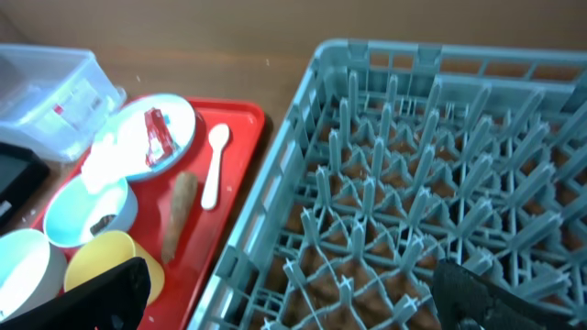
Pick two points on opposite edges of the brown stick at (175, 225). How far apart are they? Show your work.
Physical span ~ 12.4 cm
Edge pixels: (166, 263), (189, 172)
Span in pixels = sqrt((189 - 166)**2 + (263 - 172)**2) = 94 px
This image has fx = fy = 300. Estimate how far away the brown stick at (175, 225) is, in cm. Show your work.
Distance = focal length * physical span / span in pixels = 300 * 12.4 / 94 = 39.6 cm
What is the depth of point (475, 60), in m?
0.38
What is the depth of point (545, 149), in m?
0.36
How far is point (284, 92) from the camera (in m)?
0.54
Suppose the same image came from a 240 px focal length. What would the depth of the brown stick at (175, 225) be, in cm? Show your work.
Distance = focal length * physical span / span in pixels = 240 * 12.4 / 94 = 31.7 cm
